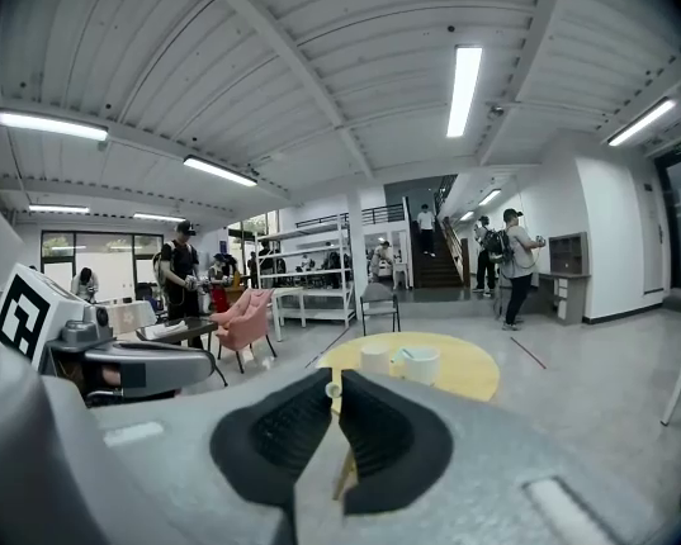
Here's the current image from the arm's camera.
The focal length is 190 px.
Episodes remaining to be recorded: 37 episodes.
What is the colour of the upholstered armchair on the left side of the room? Salmon pink
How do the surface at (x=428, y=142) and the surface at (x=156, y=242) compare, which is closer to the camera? The surface at (x=428, y=142).
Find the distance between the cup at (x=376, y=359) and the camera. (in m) 0.51 metres.
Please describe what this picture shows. The picture shows a wide-angle view past a gripper's dark jaws into a bright indoor workspace, with a round table holding containers, chairs, shelving, a staircase and several people.
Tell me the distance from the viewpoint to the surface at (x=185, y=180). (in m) 2.85 metres.
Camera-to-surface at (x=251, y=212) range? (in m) 4.80 metres.
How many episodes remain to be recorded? There are 37 episodes remaining to be recorded.
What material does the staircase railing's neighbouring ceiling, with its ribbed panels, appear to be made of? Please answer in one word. Metal
